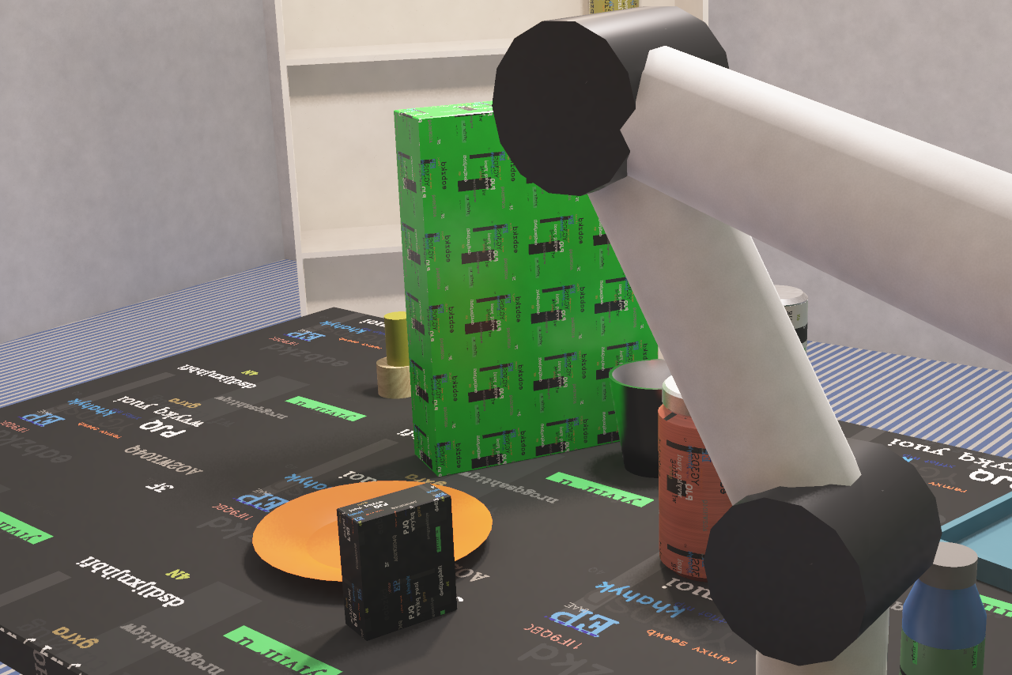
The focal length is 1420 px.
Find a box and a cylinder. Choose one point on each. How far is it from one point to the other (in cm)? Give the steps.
Box: pixel (397, 559), depth ≈ 89.6 cm
Cylinder: pixel (396, 339), depth ≈ 133.0 cm
Difference in the image plane ≈ 14.3 cm
Depth difference = 133.0 - 89.6 = 43.4 cm
Total distance = sqrt(difference in the image plane^2 + depth difference^2) = sqrt(14.3^2 + 43.4^2) = 45.7 cm
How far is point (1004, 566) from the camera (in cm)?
92.7
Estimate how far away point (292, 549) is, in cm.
101.1
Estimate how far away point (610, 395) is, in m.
1.198
